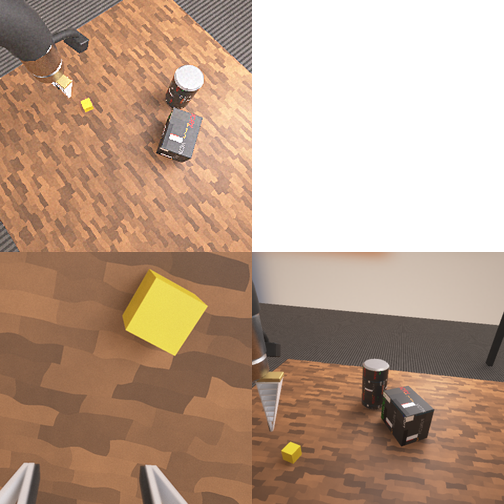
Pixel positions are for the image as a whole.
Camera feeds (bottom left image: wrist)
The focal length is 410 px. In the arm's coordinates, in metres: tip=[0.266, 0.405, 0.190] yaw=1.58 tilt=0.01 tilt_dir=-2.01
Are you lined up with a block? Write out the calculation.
Block: at (163, 312)
Where the gripper would land: (92, 356)
Error right in the picture ~ 0.028 m
Error up in the picture ~ 0.029 m
Picture right, in the arm's axes = (cos(yaw), sin(yaw)) = (cos(1.58), sin(1.58)) = (-0.009, 1.000)
Picture up, in the arm's axes = (-sin(yaw), cos(yaw)) = (-1.000, -0.009)
Move = error right * picture right + error up * picture up = 0.028 * (-0.009, 1.000) + 0.029 * (-1.000, -0.009) = (-0.029, 0.028) m
New position = tip + move = (0.266, 0.405) + (-0.029, 0.028) = (0.237, 0.433) m
Distance to move = sqrt((-0.029)**2 + 0.028**2) = 0.040 m
Lined up (within 0.02 m)? 0.040 >= 0.02, so no
